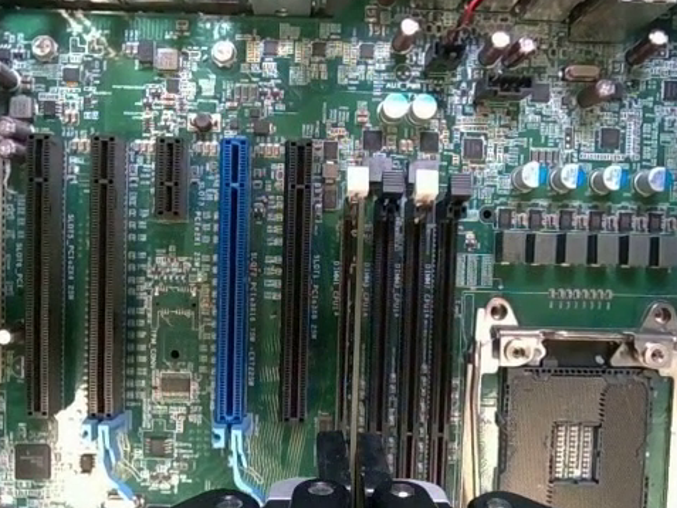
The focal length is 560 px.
depth reading for point (64, 210) (centimetres) ... 17.6
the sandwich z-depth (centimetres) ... no sandwich visible
depth to the CPU socket (centimetres) ... 18.8
point (273, 97) camera range (centimetres) ... 18.3
